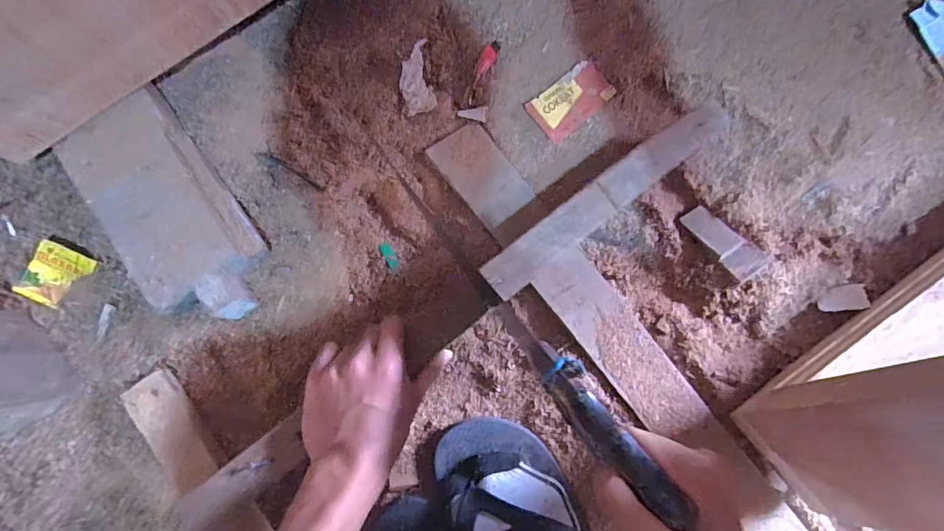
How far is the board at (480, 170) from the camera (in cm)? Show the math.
Endpoints: (447, 135), (512, 214)
Real size: about 10.8 cm
Size in pixels = sqrt((512 - 447)^2 + (214 - 135)^2) = 102 px
Focal length: about 480 px
Distance from the camera = focal length * real size / size in pixels = 480 * 10.8 / 102 = 50.8 cm
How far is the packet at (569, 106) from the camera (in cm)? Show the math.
Endpoints: (539, 126), (602, 74)
Real size: about 8.9 cm
Size in pixels = sqrt((602 - 539)^2 + (126 - 74)^2) = 82 px
Distance from the camera = focal length * real size / size in pixels = 480 * 8.9 / 82 = 52.1 cm
